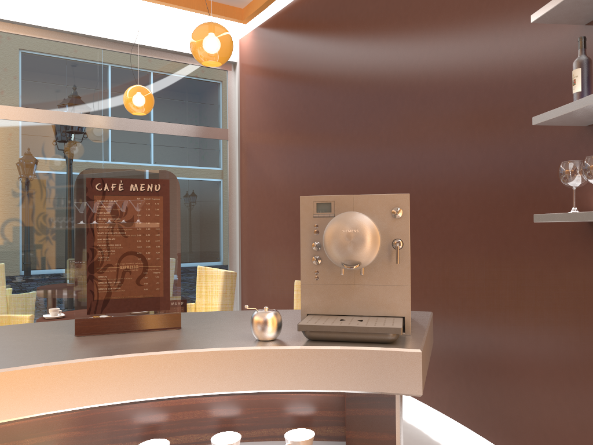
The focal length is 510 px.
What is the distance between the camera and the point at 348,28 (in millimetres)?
4617

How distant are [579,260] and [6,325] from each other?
2.25 m

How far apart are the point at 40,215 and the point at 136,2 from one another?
256 cm

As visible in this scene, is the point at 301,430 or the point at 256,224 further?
the point at 256,224

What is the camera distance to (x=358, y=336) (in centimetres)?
114

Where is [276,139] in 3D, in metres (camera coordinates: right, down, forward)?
(-0.23, -0.94, 5.83)

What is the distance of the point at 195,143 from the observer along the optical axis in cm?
638

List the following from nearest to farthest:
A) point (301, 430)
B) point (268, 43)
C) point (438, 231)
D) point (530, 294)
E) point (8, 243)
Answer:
point (301, 430) → point (530, 294) → point (438, 231) → point (8, 243) → point (268, 43)

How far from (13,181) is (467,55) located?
4.55m

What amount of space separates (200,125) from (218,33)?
3064mm

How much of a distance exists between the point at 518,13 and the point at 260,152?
3.77 meters

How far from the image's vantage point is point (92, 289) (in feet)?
4.22

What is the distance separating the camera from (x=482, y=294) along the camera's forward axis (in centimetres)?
306

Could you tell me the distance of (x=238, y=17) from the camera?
6.14 meters

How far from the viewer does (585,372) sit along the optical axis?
227 cm

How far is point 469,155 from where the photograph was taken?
3.17m

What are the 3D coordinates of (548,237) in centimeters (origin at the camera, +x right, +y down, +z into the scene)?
(123, 8, 252)

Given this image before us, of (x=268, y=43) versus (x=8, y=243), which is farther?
(x=268, y=43)

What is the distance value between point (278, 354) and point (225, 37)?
283 cm

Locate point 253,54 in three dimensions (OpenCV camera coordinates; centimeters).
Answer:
(-53, -206, 630)

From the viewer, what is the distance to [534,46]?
2615 millimetres

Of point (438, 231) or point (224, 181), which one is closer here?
point (438, 231)

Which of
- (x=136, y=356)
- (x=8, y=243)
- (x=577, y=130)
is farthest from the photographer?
(x=8, y=243)
